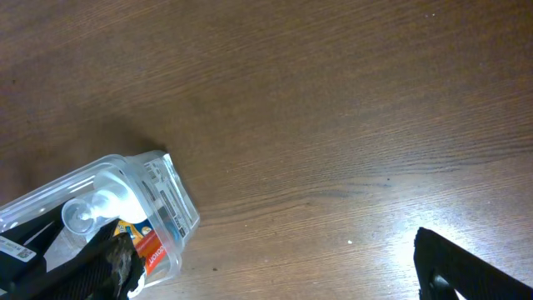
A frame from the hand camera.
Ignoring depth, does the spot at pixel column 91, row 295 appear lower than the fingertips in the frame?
Yes.

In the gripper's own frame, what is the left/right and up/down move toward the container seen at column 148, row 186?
Move the gripper 4.5 in left and 2.8 in down.

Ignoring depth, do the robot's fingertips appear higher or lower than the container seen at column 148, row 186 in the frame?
In the frame, the robot's fingertips appear lower than the container seen at column 148, row 186.

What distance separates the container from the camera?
Maybe 10.4 in.

